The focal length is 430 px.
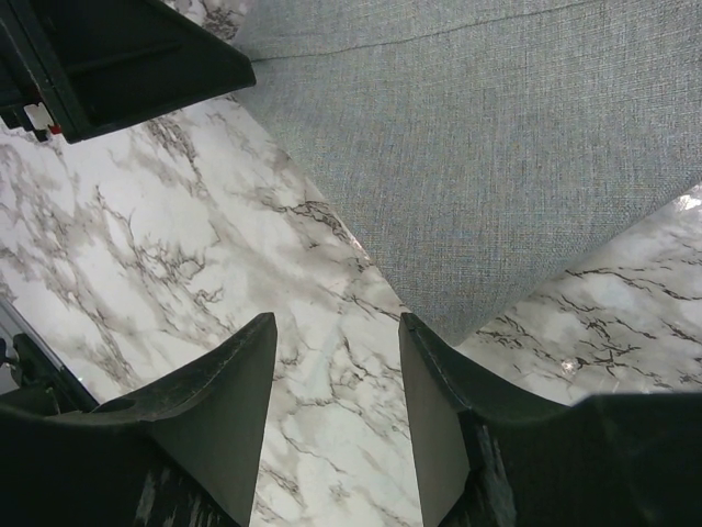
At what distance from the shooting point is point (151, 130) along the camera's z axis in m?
0.328

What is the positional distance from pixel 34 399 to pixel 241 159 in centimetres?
38.0

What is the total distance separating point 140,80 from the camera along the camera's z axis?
0.575 ft

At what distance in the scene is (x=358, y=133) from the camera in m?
0.219

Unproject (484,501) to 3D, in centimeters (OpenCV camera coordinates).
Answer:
(1.9, 3.4, 6.1)

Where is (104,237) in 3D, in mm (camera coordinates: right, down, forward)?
(-226, -25, 387)

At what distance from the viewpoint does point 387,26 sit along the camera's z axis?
21.3cm

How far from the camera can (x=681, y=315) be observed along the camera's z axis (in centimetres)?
17.5

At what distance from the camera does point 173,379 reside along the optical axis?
89mm

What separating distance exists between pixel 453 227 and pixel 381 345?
0.089 meters

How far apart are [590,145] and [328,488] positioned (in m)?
0.261

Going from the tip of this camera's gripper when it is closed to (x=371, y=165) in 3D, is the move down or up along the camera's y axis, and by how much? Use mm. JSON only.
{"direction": "up", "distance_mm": 70}

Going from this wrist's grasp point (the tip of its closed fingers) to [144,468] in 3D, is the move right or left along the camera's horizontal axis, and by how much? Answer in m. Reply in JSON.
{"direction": "left", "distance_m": 0.022}

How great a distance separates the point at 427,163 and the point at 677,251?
0.110 metres

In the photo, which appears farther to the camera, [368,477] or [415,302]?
[368,477]

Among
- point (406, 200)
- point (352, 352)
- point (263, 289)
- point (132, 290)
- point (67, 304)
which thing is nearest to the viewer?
point (406, 200)

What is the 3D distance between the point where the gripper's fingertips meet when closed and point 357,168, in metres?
0.098

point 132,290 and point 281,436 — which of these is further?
point 132,290

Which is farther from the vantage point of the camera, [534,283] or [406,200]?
[406,200]

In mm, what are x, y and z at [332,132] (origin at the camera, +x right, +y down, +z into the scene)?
(-11, -70, 225)

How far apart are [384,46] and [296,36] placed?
5.2cm

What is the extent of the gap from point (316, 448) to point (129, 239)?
0.767ft

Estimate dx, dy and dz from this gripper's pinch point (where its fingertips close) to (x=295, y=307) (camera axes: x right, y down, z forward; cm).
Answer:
(-3.2, 0.8, 13.3)

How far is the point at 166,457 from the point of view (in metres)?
0.062

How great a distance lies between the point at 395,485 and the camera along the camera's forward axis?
0.264 metres

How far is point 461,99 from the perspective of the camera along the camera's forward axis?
200 millimetres

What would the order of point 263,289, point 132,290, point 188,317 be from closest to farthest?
1. point 263,289
2. point 188,317
3. point 132,290
